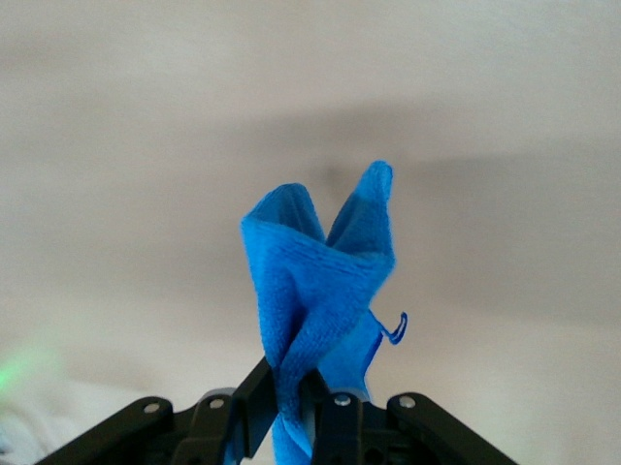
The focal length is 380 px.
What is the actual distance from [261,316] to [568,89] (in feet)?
0.92

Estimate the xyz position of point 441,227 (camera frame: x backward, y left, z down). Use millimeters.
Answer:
(-343, -117, -6)

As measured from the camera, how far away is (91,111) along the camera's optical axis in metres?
0.41

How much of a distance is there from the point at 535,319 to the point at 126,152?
18.01 inches

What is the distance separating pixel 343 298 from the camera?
0.437 feet

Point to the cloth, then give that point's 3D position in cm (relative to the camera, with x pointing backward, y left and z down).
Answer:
(320, 291), at (-13.5, -0.3, 2.0)

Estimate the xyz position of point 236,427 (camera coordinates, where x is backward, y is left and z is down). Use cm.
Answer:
(-11.6, 2.4, 6.0)

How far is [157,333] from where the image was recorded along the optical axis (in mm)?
531

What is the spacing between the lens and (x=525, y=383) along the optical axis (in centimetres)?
38.2

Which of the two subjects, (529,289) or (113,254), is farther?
(113,254)

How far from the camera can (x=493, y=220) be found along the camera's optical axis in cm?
32.6

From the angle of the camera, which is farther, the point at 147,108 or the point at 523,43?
the point at 147,108

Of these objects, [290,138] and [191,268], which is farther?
[191,268]

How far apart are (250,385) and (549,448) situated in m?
0.43

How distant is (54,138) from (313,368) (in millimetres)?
462

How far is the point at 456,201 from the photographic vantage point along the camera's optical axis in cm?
32.9

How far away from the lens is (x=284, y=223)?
14.1 centimetres

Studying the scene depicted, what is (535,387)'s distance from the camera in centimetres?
38.0
